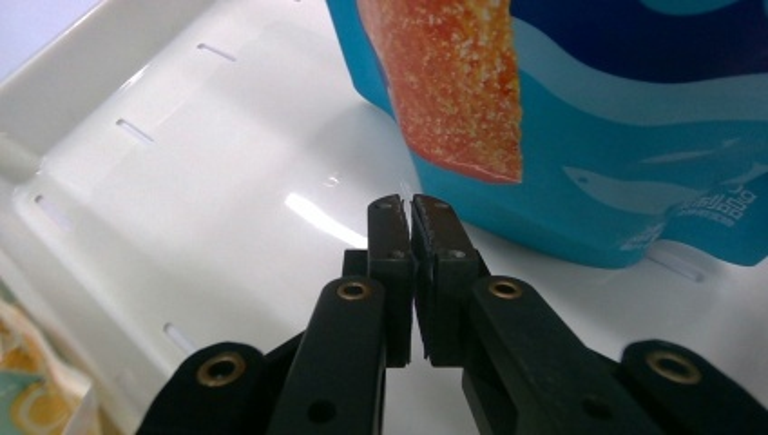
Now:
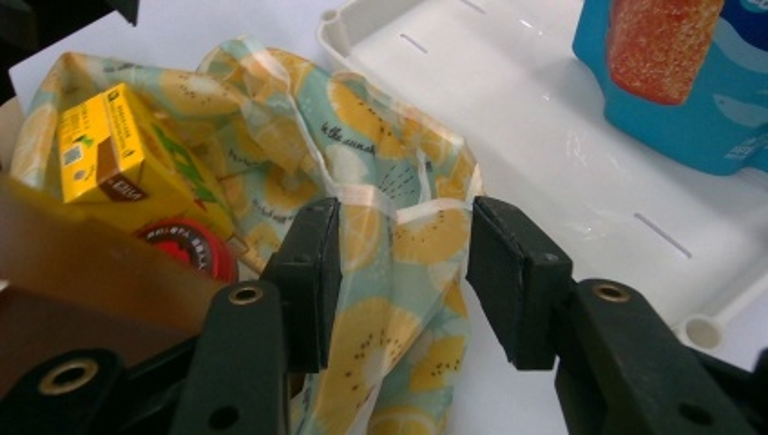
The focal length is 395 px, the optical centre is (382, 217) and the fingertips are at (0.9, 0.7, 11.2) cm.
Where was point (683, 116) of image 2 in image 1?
[533, 201]
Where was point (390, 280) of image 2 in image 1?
out of view
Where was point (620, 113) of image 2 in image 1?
[442, 193]
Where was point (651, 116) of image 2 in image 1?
[482, 198]
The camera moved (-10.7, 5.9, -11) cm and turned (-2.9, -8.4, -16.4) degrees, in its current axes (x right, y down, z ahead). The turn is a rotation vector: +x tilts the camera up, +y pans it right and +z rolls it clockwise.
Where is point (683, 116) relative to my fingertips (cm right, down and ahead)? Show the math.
Match in image 1: (533, 201)
Lens distortion: small
Corrected for the turn = (533, 201) rotated by (2.9, 8.4, 16.4) degrees = (604, 234)
Shift in y = 234 - 116 = 118 px
Pixels from centre = 234 - 217 = 17 px
Depth = (focal length * move down - pixels from centre * move ahead) / shift = (395 * 5.9 - 17 * (-11)) / 118 = (2330.5 - (-187)) / 118 = 2517.5 / 118 = 21.3 cm
Right of the camera ≈ 16.4 cm
Down from the camera ≈ -5.5 cm
Offset = (right, down, depth) - fingertips = (16.4, -5.5, 21.3) - (0.9, 0.7, 11.2) = (15.5, -6.2, 10.1) cm
Would the fingertips close on that exact spot? no
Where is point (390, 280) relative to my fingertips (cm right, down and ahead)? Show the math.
Match in image 1: out of view, so can't triangulate
Depth ≈ 14.0 cm
Right of the camera = (x - centre x) * depth / focal length = (390 - 382) * 14.0 / 395 = 0.3 cm
Down from the camera = (y - centre y) * depth / focal length = (280 - 217) * 14.0 / 395 = 2.2 cm
Offset = (right, down, depth) - fingertips = (0.3, 2.2, 14.0) - (0.9, 0.7, 11.2) = (-0.6, 1.5, 2.8) cm
Would the fingertips close on that exact spot? no
